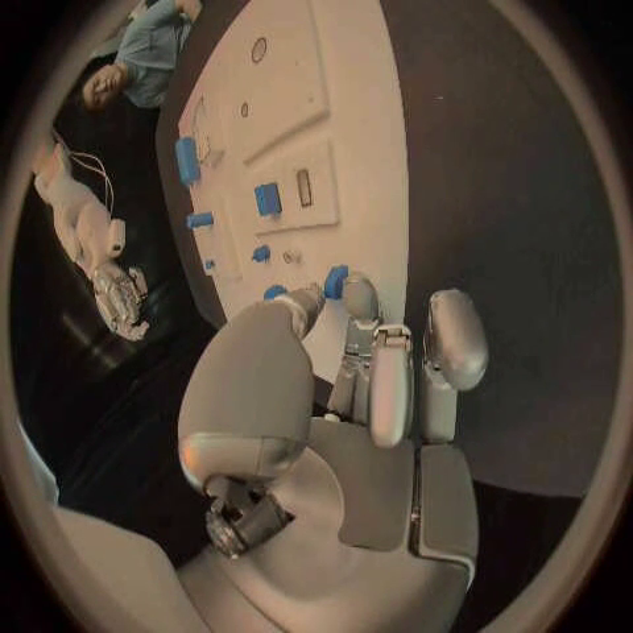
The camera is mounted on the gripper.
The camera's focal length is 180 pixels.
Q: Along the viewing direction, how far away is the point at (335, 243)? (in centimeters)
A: 14
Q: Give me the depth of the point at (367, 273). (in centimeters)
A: 13
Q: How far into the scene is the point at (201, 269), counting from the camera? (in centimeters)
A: 37
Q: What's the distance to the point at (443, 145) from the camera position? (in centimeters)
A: 7
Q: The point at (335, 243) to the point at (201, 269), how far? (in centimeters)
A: 38
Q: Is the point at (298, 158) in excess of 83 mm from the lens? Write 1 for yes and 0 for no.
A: 1
